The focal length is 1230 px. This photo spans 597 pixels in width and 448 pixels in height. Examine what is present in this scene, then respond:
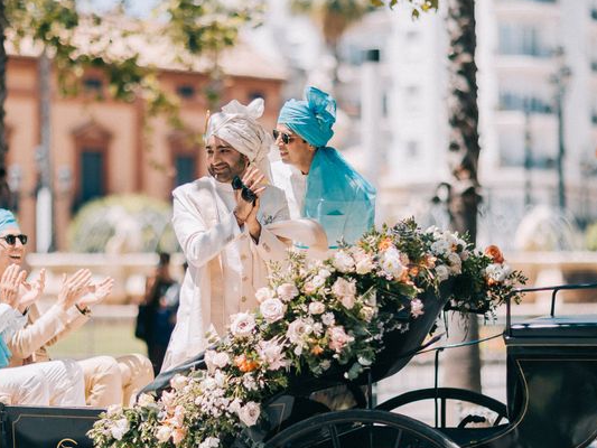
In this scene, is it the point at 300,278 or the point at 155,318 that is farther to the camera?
the point at 155,318

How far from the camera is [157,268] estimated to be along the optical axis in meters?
11.4

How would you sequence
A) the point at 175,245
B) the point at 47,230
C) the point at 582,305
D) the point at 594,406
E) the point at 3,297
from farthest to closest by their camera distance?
the point at 47,230
the point at 175,245
the point at 582,305
the point at 3,297
the point at 594,406

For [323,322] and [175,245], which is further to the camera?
[175,245]

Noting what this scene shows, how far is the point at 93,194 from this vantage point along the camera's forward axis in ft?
195

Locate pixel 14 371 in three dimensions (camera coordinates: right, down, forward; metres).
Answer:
(-1.28, 0.66, 5.52)

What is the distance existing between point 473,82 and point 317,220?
14.4ft

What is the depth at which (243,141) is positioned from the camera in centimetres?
539

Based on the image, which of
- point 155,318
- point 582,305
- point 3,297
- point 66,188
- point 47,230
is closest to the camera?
point 3,297

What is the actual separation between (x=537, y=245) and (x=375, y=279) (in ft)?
77.1

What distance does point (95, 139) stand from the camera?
5904 cm

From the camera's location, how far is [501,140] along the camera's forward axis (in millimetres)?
59090

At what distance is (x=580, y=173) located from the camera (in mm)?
58706

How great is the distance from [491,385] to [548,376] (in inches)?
383

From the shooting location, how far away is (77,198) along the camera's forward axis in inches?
2304

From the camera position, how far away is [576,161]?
60238mm

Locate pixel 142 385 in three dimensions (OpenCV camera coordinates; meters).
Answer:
(-0.78, 0.81, 6.18)

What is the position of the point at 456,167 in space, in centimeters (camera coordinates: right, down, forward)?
(124, -44, 966)

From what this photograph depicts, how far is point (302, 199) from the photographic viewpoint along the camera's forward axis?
19.0 feet

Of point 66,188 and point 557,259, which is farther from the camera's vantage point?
point 66,188

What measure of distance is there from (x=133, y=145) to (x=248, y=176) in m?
55.9

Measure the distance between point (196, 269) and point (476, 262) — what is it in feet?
3.98

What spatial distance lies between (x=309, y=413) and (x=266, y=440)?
10.2 inches
